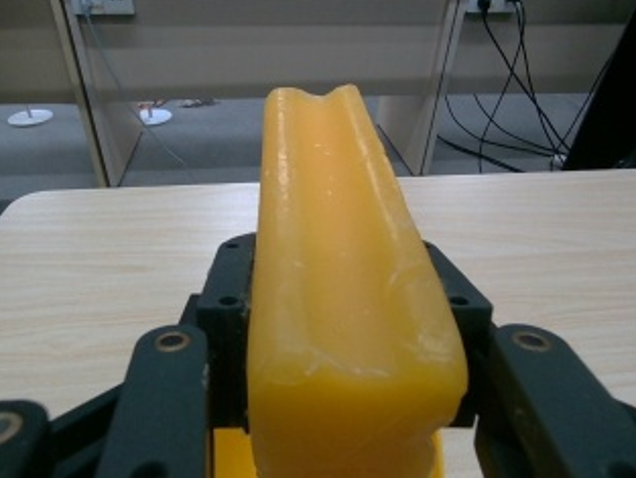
Which object has the greater depth, the point at (443, 41) or the point at (555, 241)? Answer: the point at (443, 41)
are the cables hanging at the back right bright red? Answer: no, they're black
What's the straight distance from the point at (443, 41) over to the yellow-orange block at (346, 289)? No need to be exact. Say it as you would aloud. Answer: one hundred thirty-one centimetres
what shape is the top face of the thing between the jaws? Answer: long, with a groove down the middle
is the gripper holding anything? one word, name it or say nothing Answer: block
Depth of the yellow-orange block at (346, 289) from the viewer? No need to be exact. Say it as you would aloud. Answer: eight centimetres
